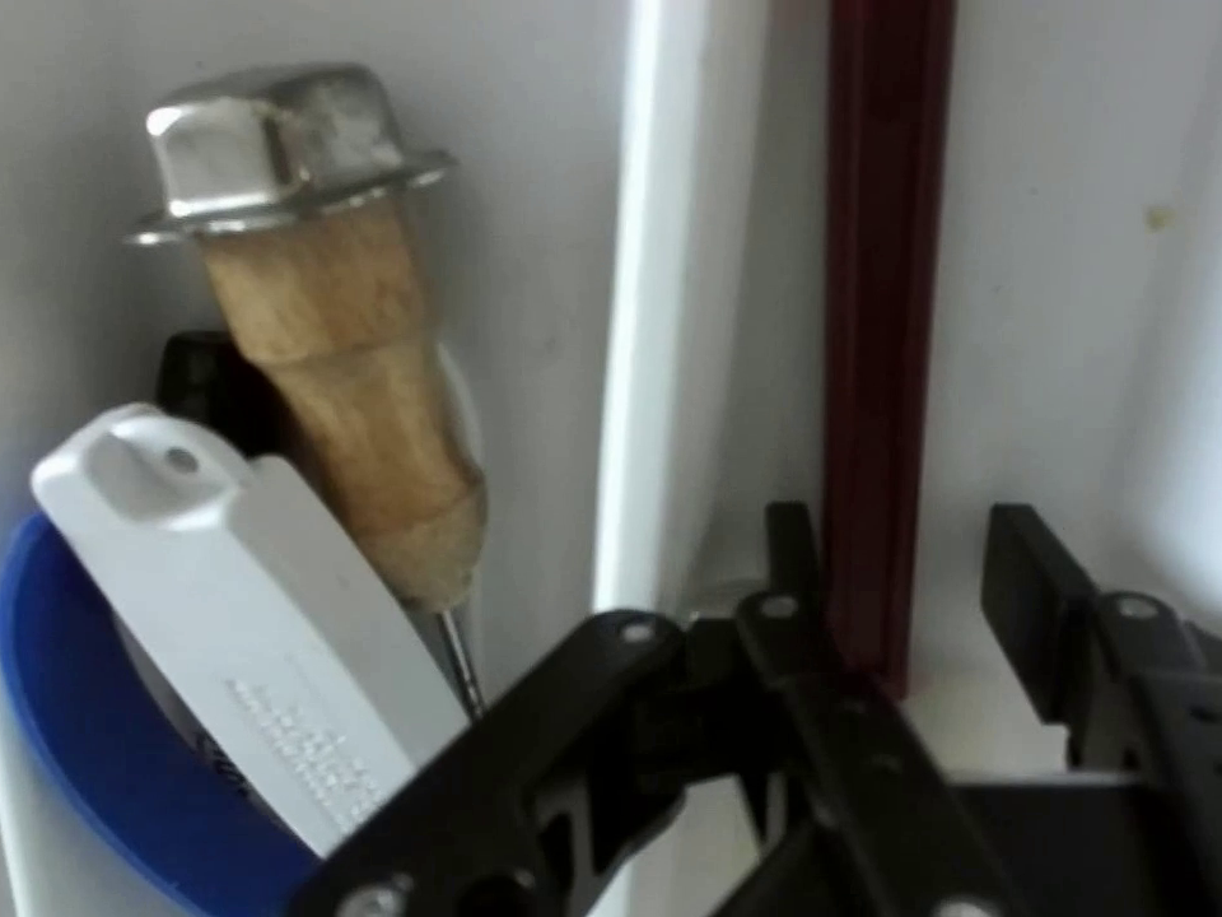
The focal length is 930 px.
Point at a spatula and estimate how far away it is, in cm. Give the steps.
Pixel: (880, 317)
Edge pixels: (825, 341), (929, 348)
Apparent size = sqrt((929 - 825)^2 + (348 - 341)^2) = 104 px
Actual size: about 1.7 cm
Depth = focal length * actual size / apparent size = 930 * 1.7 / 104 = 15.2 cm
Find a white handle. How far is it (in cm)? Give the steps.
Pixel: (246, 613)
Edge pixels: (163, 673), (345, 533)
Apparent size = sqrt((345 - 163)^2 + (673 - 533)^2) = 230 px
Actual size: about 3.2 cm
Depth = focal length * actual size / apparent size = 930 * 3.2 / 230 = 12.9 cm
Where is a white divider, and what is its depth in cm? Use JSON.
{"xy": [653, 306], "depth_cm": 11.7}
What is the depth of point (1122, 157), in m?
0.150
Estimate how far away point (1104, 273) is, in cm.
15.7
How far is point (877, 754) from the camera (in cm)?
8.9
